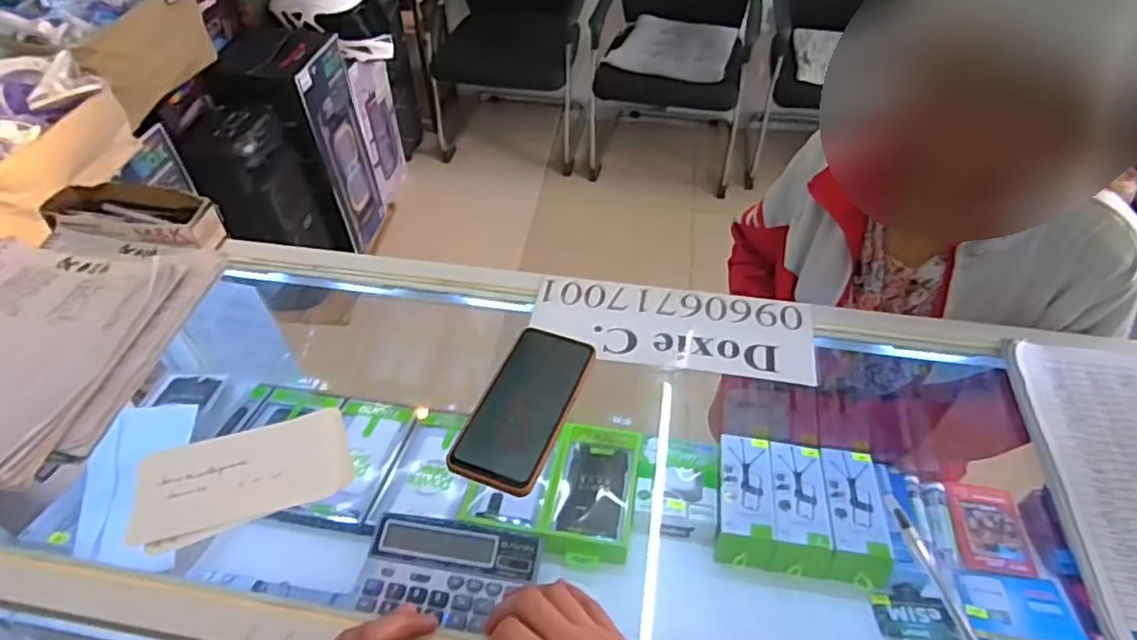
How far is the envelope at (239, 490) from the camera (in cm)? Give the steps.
Edge pixels: (129, 518), (352, 460)
Physical size across the line of sight ~ 19.5 cm
Size in the image = sqrt((352 - 129)**2 + (518 - 460)**2) = 230 px
Focal length ~ 660 px
Depth = focal length * physical size / size in the image = 660 * 19.5 / 230 = 56.0 cm
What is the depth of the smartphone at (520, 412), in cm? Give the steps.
Edge pixels: (555, 334), (483, 485)
Physical size across the line of sight ~ 14.9 cm
Size in the image = sqrt((555 - 483)**2 + (485 - 334)**2) = 167 px
Depth = focal length * physical size / size in the image = 660 * 14.9 / 167 = 58.9 cm
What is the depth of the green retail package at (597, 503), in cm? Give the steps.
Edge pixels: (597, 426), (580, 564)
Physical size across the line of sight ~ 17.2 cm
Size in the image = sqrt((597 - 580)**2 + (564 - 426)**2) = 139 px
Depth = focal length * physical size / size in the image = 660 * 17.2 / 139 = 81.7 cm
